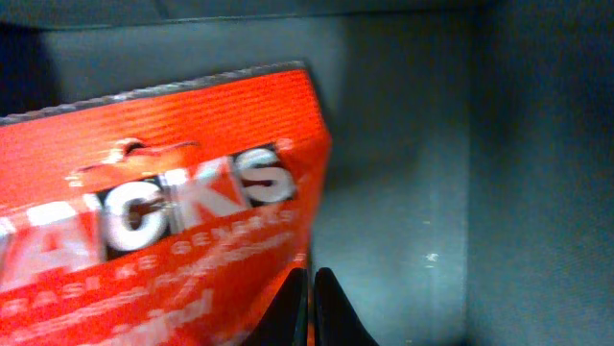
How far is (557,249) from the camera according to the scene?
0.343 feet

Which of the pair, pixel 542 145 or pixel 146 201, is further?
pixel 542 145

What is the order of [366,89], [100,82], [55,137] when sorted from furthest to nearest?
[366,89] > [100,82] > [55,137]

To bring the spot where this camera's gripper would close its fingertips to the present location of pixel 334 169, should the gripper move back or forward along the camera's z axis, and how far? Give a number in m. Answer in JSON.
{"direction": "forward", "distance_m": 0.032}

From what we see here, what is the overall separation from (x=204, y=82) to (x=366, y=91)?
0.199ft

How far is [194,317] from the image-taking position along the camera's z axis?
79 millimetres

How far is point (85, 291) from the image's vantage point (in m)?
0.07

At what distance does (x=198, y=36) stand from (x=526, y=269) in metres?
0.15

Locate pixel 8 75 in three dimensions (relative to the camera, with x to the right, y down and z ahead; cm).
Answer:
(-9.1, -2.9, 9.3)

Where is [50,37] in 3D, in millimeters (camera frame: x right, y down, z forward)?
(-79, -41, 94)

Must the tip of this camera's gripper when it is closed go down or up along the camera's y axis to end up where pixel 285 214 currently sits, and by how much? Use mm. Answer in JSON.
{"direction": "up", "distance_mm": 21}

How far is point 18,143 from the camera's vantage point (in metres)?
0.07

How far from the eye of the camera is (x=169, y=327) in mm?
76

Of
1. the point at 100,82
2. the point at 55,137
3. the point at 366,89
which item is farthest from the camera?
the point at 366,89

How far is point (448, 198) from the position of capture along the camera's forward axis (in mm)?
144

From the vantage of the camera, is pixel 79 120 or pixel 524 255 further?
pixel 524 255

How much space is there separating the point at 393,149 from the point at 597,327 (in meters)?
0.09

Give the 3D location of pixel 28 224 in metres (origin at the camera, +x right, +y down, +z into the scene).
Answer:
(-0.067, 0.012, 0.073)

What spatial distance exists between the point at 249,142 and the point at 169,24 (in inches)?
1.91

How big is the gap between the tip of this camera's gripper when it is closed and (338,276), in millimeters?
47

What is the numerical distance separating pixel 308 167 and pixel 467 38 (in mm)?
88

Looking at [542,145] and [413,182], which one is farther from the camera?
[413,182]

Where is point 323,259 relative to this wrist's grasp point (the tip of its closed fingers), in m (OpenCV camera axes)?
(0.007, 0.003, 0.039)

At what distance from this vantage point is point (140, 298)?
75mm

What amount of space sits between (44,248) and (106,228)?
1.3 cm

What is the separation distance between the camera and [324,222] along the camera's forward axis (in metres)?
0.13

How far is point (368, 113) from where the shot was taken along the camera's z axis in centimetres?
12.6
